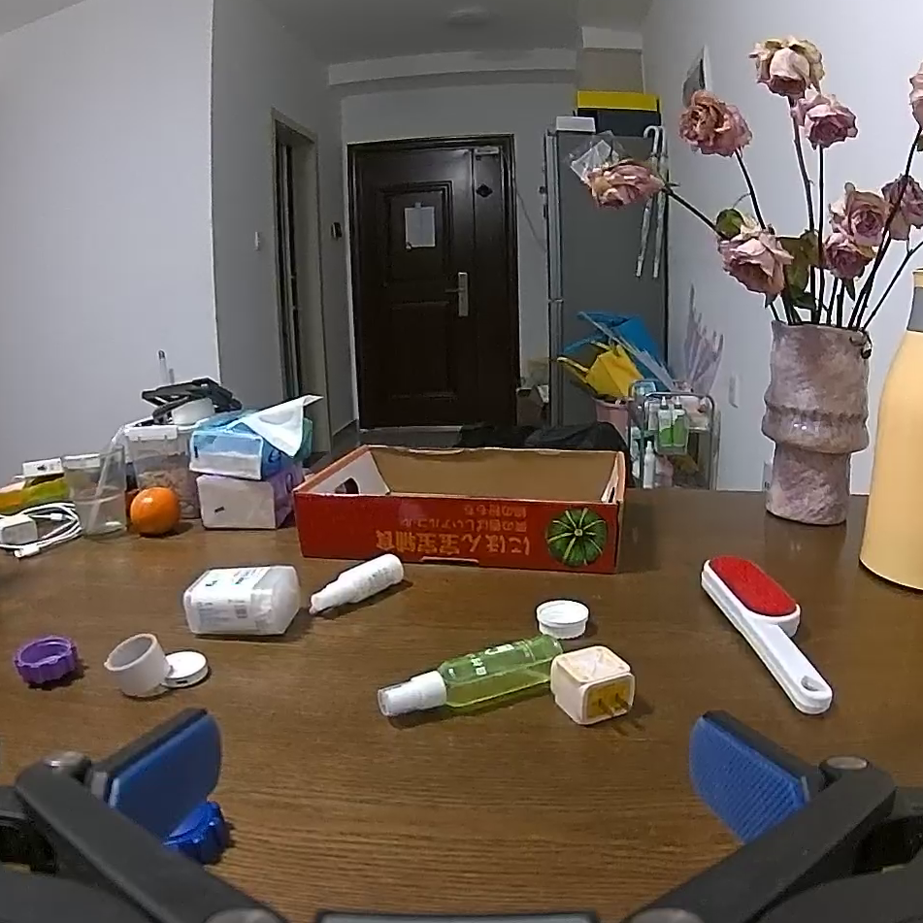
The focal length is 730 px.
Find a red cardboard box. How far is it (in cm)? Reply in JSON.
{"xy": [502, 509], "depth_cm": 68.6}
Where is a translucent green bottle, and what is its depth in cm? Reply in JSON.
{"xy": [507, 671], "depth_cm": 48.0}
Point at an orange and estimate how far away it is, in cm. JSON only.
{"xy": [156, 509], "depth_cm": 82.9}
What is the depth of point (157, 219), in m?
2.784
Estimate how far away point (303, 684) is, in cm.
51.1
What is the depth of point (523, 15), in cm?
341.1
